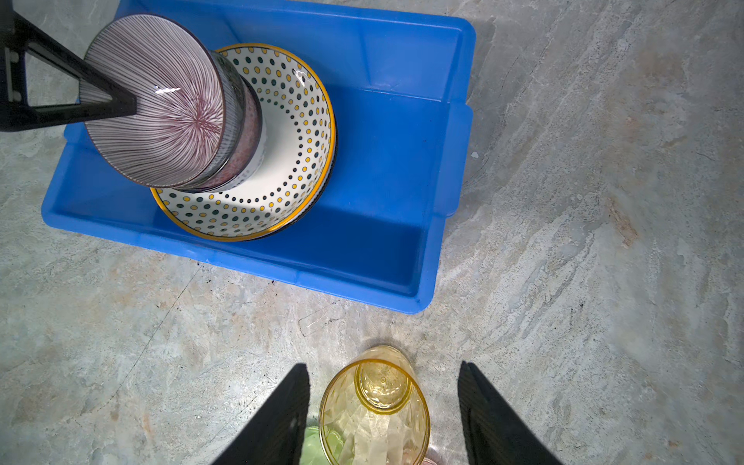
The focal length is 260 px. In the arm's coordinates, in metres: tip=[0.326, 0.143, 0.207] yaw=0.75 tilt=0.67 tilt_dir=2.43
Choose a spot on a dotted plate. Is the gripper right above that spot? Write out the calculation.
Dotted plate: pixel (241, 214)
Where the gripper would land: (395, 314)
Gap right in the image ~ -0.165 m
Gap up in the image ~ 0.102 m
Image right, in the arm's axes = (cos(yaw), sin(yaw)) = (cos(0.75), sin(0.75)) = (0.732, 0.682)
Image up, in the arm's axes = (-sin(yaw), cos(yaw)) = (-0.682, 0.732)
Move = gap right * image right + gap up * image up = -0.165 * (0.732, 0.682) + 0.102 * (-0.682, 0.732) = (-0.190, -0.038) m
Goal = tip + move = (0.326, 0.143) + (-0.190, -0.038) = (0.136, 0.105) m
Distance to move = sqrt((-0.190)**2 + (-0.038)**2) = 0.194 m
Lined up (within 0.02 m)? 0.194 >= 0.02, so no
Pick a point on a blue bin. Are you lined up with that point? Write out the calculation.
Blue bin: pixel (391, 63)
Where the gripper would land: (395, 314)
Gap right in the image ~ 0.001 m
Gap up in the image ~ 0.248 m
Image right, in the arm's axes = (cos(yaw), sin(yaw)) = (cos(0.75), sin(0.75)) = (0.732, 0.682)
Image up, in the arm's axes = (-sin(yaw), cos(yaw)) = (-0.682, 0.732)
Move = gap right * image right + gap up * image up = 0.001 * (0.732, 0.682) + 0.248 * (-0.682, 0.732) = (-0.168, 0.182) m
Goal = tip + move = (0.326, 0.143) + (-0.168, 0.182) = (0.158, 0.325) m
Distance to move = sqrt((-0.168)**2 + 0.182**2) = 0.248 m
Lined up (within 0.02 m)? 0.248 >= 0.02, so no
